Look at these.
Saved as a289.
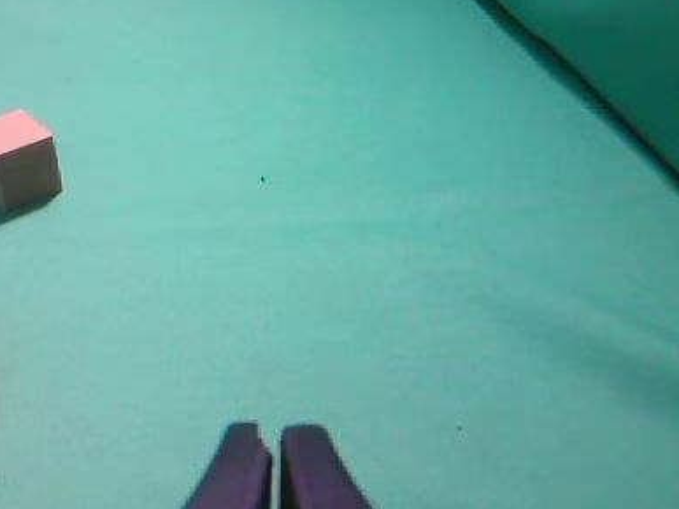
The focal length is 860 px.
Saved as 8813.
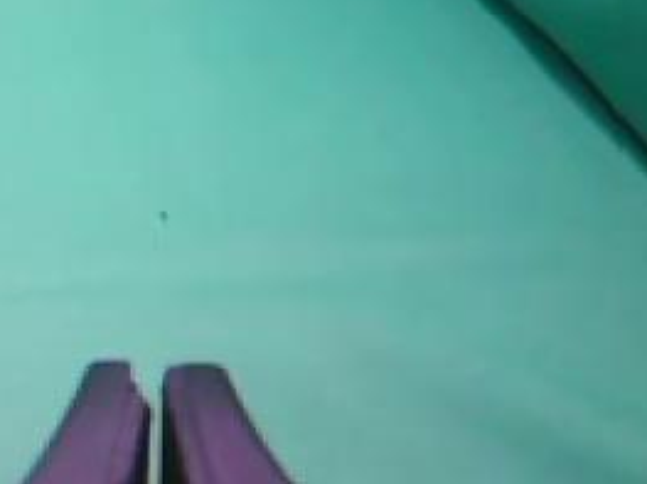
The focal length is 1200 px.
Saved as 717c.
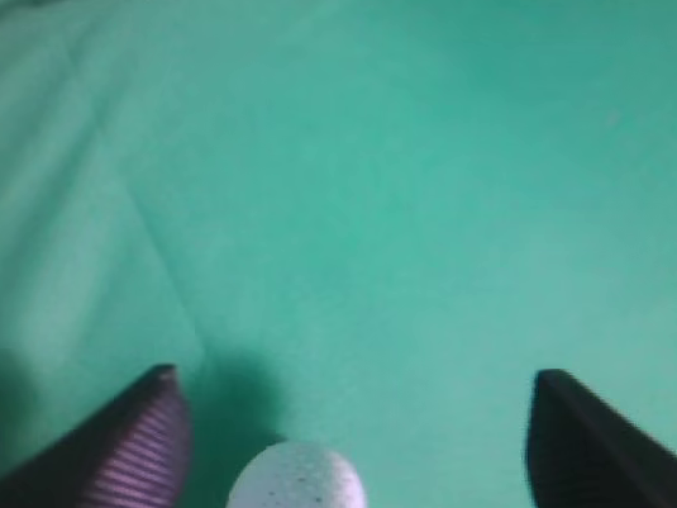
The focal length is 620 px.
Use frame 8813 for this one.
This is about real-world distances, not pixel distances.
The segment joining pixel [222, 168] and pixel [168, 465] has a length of 37.2 cm.
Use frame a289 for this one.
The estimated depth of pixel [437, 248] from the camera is 37.9 cm.
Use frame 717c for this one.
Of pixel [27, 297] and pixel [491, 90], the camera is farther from pixel [491, 90].
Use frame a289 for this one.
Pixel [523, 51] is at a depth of 53.8 cm.
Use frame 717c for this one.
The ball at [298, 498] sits 18.0 cm from the camera.
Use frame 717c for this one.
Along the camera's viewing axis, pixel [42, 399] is 25.8 cm out.
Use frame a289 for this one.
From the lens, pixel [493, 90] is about 49.6 cm away.
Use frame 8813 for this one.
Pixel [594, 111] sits 52.5 cm from the camera.
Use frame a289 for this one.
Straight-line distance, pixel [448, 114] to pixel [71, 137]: 20.2 cm.
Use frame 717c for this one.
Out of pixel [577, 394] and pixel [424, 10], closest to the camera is pixel [577, 394].
